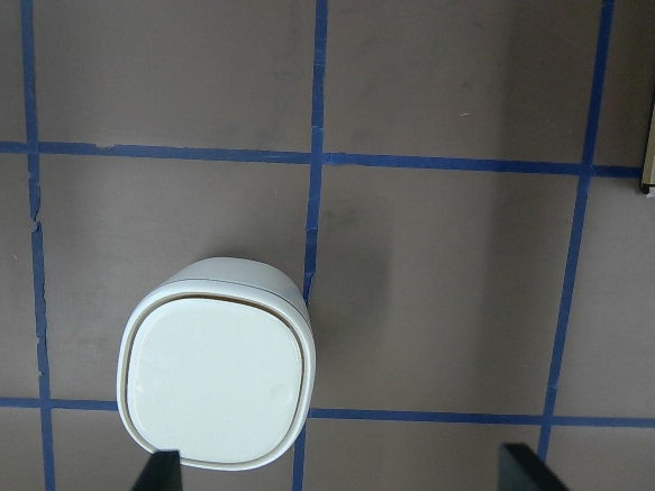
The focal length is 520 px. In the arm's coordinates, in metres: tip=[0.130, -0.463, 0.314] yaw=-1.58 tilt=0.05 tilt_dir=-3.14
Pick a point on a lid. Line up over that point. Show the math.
Lid: pixel (214, 373)
Spot straight below the gripper: (312, 285)
Error right in the picture ~ -0.068 m
Error up in the picture ~ -0.035 m
Picture right, in the arm's axes = (cos(yaw), sin(yaw)) = (cos(-1.58), sin(-1.58)) = (-0.009, -1.000)
Picture up, in the arm's axes = (-sin(yaw), cos(yaw)) = (1.000, -0.009)
Move = error right * picture right + error up * picture up = -0.068 * (-0.009, -1.000) + (-0.035) * (1.000, -0.009) = (-0.034, 0.068) m
New position = tip + move = (0.130, -0.463) + (-0.034, 0.068) = (0.096, -0.395) m
Length of the move = sqrt((-0.034)**2 + 0.068**2) = 0.076 m
Lined up before moving (within 0.02 m)? 0.076 >= 0.02, so no
